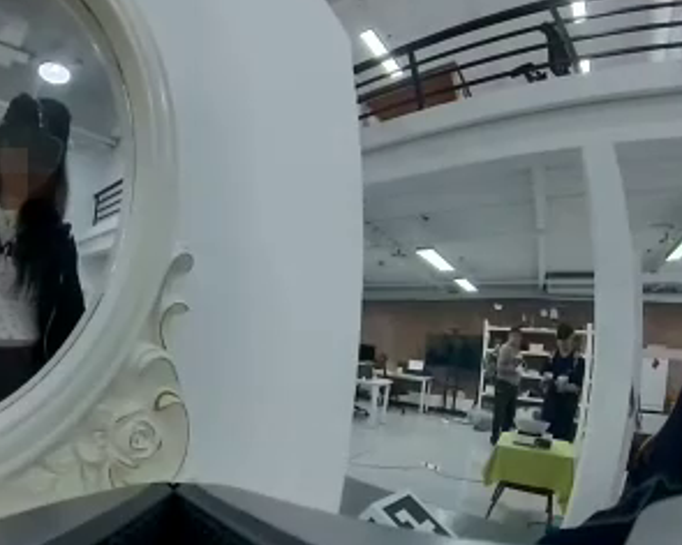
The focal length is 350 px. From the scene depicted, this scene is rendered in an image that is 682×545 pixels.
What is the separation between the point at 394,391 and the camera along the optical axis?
551.4 centimetres

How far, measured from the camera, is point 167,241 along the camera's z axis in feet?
1.203

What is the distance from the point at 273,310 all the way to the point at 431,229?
417.0cm

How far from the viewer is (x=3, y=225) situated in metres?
0.228

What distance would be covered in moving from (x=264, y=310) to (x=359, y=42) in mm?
5660

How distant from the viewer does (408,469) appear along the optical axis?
3443mm

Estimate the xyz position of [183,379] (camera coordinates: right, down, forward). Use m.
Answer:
(-0.185, 0.134, 0.385)

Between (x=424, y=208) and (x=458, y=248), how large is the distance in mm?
1296

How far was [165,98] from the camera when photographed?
0.376 m

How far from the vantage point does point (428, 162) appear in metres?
3.004

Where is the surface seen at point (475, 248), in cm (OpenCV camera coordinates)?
(177.6, -32.7, 496.9)

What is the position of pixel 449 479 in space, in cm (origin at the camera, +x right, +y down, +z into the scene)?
(120.0, 194.3, 332.7)

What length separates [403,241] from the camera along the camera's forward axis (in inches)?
186.50

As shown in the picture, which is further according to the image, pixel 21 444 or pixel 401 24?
pixel 401 24

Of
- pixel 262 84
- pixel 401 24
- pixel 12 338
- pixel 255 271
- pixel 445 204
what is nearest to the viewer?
pixel 12 338

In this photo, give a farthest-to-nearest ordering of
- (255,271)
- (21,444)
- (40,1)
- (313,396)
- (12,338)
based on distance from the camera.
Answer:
(313,396), (255,271), (40,1), (12,338), (21,444)

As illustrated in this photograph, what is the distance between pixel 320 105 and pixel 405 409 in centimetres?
540.3

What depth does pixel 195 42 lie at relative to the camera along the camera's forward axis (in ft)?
1.467

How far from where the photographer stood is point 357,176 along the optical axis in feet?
3.199

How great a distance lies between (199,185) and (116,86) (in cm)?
16.8

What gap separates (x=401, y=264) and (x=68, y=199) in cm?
488.1

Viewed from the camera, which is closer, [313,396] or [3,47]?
[3,47]

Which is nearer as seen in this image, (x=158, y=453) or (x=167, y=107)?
(x=158, y=453)
